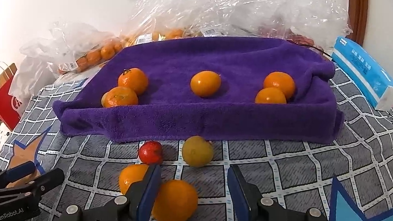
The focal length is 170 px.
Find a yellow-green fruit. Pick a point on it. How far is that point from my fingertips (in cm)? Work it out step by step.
Where the fingertips would meet: pixel (195, 172), depth ≈ 12.9 cm
Yellow-green fruit: pixel (197, 151), depth ≈ 13.9 cm
Ahead = object depth - fingertip depth = 13.9 - 12.9 = 1.0 cm
Right of the fingertips ≈ 0.2 cm
Down from the fingertips ≈ -1.5 cm
Total distance = √(ahead² + right² + down²) = √(1.0² + 0.2² + (-1.5)²) = 1.8 cm
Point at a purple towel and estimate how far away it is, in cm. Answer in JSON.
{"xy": [191, 115], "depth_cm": 15.2}
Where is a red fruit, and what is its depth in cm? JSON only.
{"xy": [150, 152], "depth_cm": 14.4}
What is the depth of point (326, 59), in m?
0.268
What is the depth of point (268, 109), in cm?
14.2
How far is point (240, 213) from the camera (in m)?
0.078
